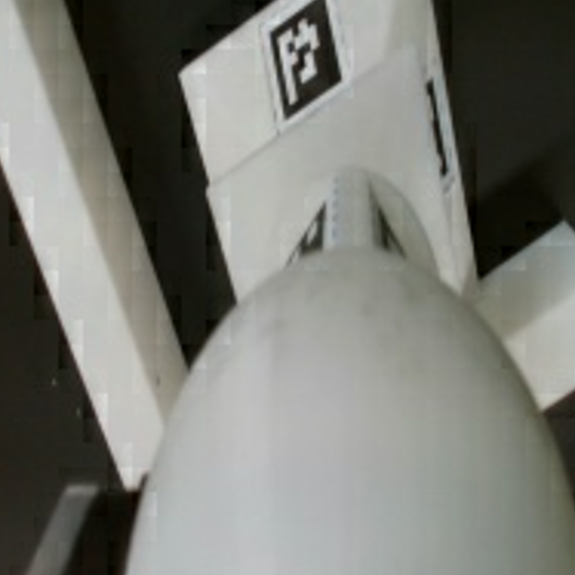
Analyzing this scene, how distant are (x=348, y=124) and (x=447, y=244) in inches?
1.21

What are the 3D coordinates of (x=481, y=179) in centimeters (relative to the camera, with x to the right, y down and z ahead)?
(7.3, -2.3, 18.1)

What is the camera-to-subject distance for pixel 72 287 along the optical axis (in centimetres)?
16.3

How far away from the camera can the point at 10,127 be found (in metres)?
0.152

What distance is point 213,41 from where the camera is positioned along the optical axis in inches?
6.84

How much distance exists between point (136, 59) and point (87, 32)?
0.057 ft

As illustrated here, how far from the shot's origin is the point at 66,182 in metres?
0.155

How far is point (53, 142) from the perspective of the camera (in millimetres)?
153

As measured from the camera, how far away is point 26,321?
0.658 feet

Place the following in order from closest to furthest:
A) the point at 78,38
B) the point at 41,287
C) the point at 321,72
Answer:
the point at 321,72 → the point at 78,38 → the point at 41,287

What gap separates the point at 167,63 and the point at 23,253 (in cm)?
7.3

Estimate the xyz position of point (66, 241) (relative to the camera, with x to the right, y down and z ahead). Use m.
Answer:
(-0.071, -0.008, 0.159)

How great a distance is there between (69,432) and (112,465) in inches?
0.76

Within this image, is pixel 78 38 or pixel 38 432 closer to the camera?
pixel 78 38

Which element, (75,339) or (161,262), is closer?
(75,339)

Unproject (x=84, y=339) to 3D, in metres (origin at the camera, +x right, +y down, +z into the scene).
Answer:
(-0.067, 0.010, 0.166)

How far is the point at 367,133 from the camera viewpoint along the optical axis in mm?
115

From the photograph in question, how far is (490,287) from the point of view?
0.183m

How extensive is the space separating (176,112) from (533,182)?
135 mm

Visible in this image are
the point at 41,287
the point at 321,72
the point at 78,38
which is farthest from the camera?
the point at 41,287

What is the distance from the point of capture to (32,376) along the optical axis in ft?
0.675

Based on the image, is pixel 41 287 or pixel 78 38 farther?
pixel 41 287
